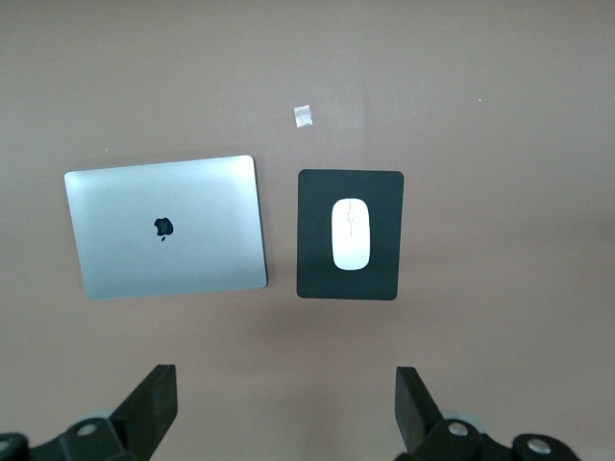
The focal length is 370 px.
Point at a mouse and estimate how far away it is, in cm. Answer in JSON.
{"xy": [350, 233], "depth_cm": 59.3}
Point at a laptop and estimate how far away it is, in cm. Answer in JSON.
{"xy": [166, 227], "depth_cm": 59.2}
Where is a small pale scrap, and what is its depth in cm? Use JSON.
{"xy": [303, 115], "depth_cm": 56.8}
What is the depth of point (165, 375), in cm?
14.1
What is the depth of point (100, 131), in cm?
58.2
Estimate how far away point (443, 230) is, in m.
0.588
